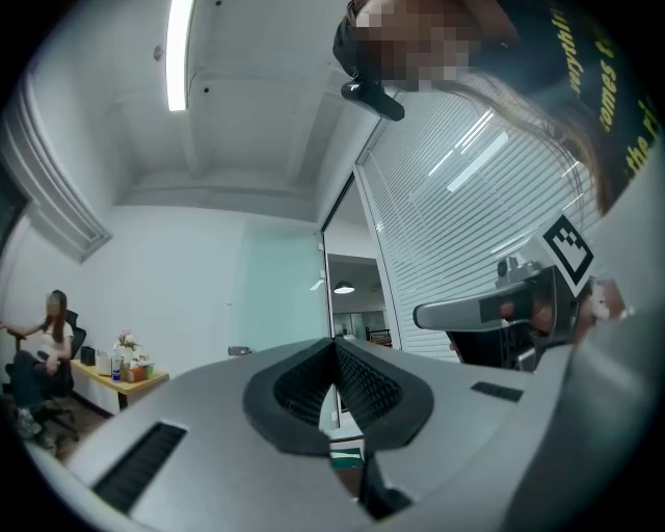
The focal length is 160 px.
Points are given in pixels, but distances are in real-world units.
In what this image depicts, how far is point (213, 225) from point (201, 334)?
116.6 cm

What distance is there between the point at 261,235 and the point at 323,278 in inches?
34.27

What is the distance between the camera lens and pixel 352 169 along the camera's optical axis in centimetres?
125.1

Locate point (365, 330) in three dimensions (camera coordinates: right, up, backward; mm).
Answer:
(942, -2014, -4518)

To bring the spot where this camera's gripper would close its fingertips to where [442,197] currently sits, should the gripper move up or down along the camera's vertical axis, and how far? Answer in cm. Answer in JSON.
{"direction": "up", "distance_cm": 32.1}

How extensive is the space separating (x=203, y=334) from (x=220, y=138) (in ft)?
8.067

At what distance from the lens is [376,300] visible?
15.331 feet

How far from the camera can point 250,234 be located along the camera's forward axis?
1632mm

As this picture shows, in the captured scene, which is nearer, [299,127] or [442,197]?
[442,197]

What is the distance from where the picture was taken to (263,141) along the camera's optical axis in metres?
1.754

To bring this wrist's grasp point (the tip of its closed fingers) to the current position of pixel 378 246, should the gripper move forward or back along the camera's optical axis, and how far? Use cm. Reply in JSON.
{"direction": "forward", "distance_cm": 75.6}

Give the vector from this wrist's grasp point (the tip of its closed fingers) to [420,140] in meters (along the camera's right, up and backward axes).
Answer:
(0.424, 0.679, -0.498)

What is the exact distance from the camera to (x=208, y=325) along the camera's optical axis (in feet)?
3.920

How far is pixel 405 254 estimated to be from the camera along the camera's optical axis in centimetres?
69.2

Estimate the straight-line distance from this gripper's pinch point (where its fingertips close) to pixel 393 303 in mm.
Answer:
679

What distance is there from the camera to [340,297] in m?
4.550

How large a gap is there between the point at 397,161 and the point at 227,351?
6.537ft

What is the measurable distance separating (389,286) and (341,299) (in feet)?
12.736

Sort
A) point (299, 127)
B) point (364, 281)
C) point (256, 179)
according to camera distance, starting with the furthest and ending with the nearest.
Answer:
point (364, 281) > point (256, 179) > point (299, 127)

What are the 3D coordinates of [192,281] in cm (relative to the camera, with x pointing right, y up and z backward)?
(-142.4, -16.3, -126.1)

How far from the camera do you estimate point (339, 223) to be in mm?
2316

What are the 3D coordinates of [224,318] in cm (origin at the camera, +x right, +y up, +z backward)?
(-103.7, -51.0, -127.3)

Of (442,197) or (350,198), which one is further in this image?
(350,198)

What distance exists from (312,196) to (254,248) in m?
1.314

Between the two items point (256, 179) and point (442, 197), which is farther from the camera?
point (256, 179)

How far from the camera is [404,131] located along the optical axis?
2.313ft

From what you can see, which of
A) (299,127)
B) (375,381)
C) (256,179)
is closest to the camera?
(375,381)
